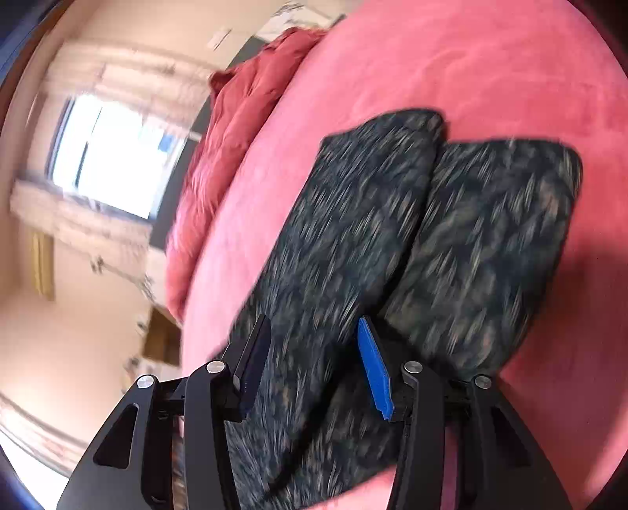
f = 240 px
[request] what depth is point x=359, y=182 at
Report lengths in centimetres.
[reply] That's 15.2 cm.
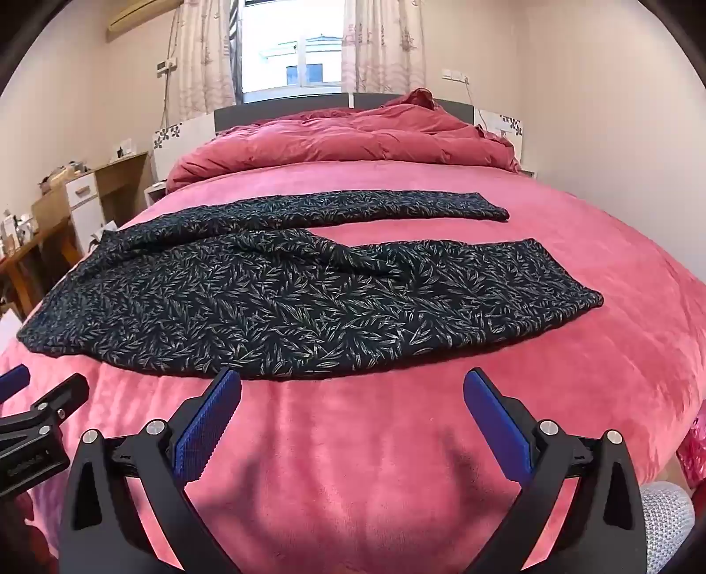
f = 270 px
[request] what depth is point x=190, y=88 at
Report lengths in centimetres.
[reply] That's 122.0 cm.
